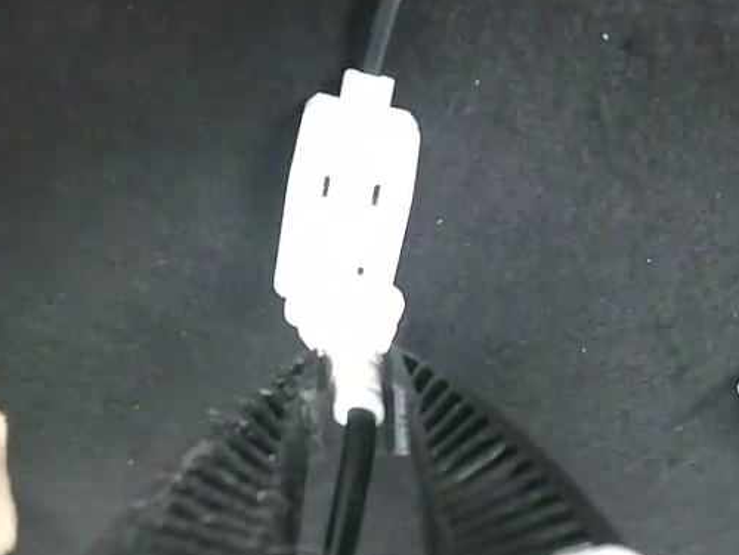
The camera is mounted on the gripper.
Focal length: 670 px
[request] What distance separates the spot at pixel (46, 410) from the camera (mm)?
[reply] It's 205mm away.
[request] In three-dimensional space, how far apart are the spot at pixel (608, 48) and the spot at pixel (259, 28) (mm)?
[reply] Somewhere around 85mm.
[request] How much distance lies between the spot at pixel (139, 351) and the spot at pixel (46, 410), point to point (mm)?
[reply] Around 35mm.
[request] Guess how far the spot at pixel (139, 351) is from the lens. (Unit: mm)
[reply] Looks like 197mm.
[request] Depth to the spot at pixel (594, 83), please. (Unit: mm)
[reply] The camera is 169mm from the spot at pixel (594, 83).
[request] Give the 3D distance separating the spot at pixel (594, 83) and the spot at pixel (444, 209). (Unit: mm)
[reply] Roughly 50mm in a straight line.
